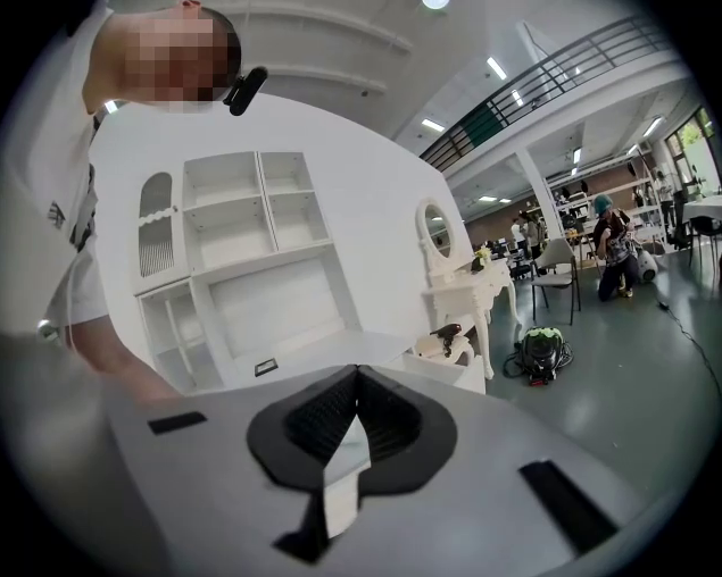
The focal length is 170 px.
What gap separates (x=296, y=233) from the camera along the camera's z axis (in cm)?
102.8

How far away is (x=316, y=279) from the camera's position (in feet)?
3.544

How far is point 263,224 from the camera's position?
3.017 feet

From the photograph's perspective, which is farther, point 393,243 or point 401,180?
point 401,180

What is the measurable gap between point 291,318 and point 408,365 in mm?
710

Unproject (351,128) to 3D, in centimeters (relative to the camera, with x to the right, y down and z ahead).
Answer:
(-9.1, -160.5, 133.2)

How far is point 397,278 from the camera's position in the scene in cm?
134.9

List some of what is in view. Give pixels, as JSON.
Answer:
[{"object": "bag", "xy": [541, 344]}, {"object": "oval mirror", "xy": [439, 232]}]

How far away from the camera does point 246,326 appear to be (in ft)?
2.781

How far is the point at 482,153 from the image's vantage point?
2.440 m

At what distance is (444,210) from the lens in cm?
169.9

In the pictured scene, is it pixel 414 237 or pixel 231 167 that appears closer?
pixel 231 167

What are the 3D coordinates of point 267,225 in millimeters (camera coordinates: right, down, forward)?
(-449, -301, 734)

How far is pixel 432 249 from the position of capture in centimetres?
149.2

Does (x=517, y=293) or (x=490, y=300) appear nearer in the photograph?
(x=490, y=300)

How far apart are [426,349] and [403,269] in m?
0.655

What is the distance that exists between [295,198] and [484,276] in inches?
56.09

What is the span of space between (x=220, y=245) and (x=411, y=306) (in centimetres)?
140.7
